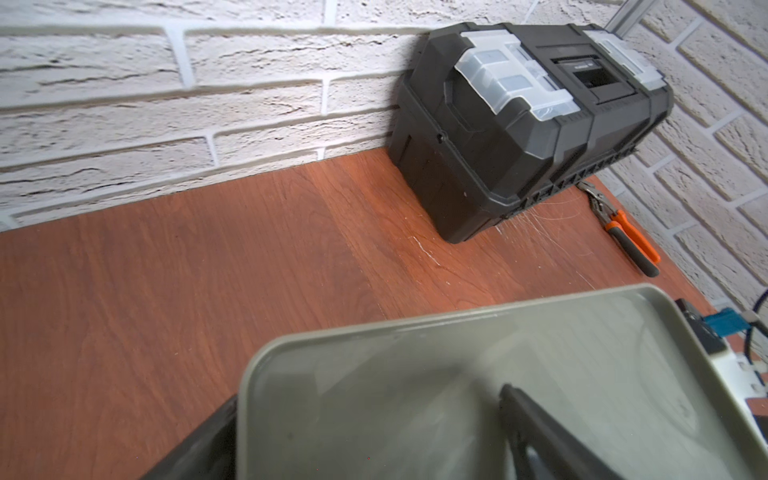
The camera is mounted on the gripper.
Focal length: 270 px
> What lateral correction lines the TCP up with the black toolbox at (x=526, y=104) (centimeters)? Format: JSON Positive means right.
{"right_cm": 14.3}
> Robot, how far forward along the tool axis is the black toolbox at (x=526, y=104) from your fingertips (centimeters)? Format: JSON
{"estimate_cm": 22.7}
